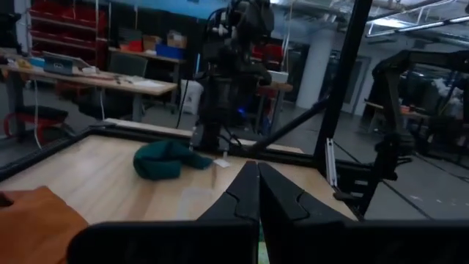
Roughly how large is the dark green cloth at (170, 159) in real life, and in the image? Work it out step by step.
Actual size ≈ 17.7 cm
Edge pixels: (133, 163), (202, 156)
Size in pixels = √((202 - 133)² + (163 - 156)²) = 69 px
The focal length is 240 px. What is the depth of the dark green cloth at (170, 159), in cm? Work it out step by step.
Distance from the camera = focal length × actual size / size in pixels = 240 × 17.7 / 69 = 61.6 cm
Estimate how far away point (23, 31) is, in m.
3.591
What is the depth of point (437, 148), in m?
4.344
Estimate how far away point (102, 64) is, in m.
4.453
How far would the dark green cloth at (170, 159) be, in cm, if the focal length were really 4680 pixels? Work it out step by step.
Distance from the camera = focal length × actual size / size in pixels = 4680 × 17.7 / 69 = 1200.5 cm
